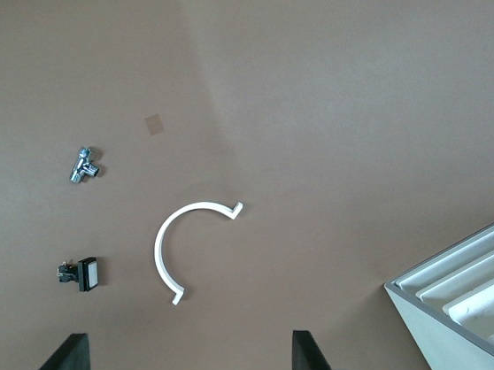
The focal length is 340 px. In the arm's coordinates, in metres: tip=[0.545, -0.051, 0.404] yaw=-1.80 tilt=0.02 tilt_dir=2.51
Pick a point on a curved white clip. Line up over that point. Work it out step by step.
Curved white clip: at (230, 213)
Going straight down, the gripper lands at: (210, 220)
Error right in the picture ≈ 0.032 m
Error up in the picture ≈ 0.012 m
Picture right, in the arm's axes = (cos(yaw), sin(yaw)) = (cos(-1.80), sin(-1.80)) = (-0.227, -0.974)
Picture up, in the arm's axes = (-sin(yaw), cos(yaw)) = (0.974, -0.227)
Move = error right · picture right + error up · picture up = 0.032 · (-0.227, -0.974) + 0.012 · (0.974, -0.227) = (0.004, -0.034) m
Goal = tip + move = (0.545, -0.051) + (0.004, -0.034) = (0.549, -0.085) m
Distance to move = √(0.004² + (-0.034)²) = 0.034 m
Already lined up (within 0.02 m)? 0.034 ≥ 0.02, so no
